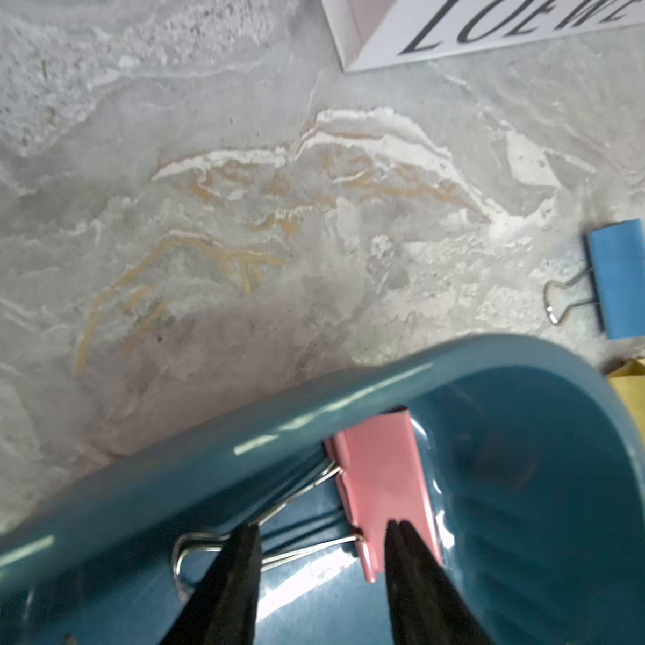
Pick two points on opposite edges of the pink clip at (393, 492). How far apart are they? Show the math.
Actual span: about 2.7 cm
Endpoints: (344, 508), (426, 482)
Apparent span = sqrt((426 - 344)^2 + (508 - 482)^2) = 86 px
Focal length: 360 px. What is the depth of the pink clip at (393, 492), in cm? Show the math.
Distance = focal length * actual span / apparent span = 360 * 2.7 / 86 = 11.3 cm
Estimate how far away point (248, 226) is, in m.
0.11
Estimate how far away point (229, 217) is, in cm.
10.8
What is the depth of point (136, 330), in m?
0.10
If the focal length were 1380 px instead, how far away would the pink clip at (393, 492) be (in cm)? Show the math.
Distance = focal length * actual span / apparent span = 1380 * 2.7 / 86 = 43.3 cm
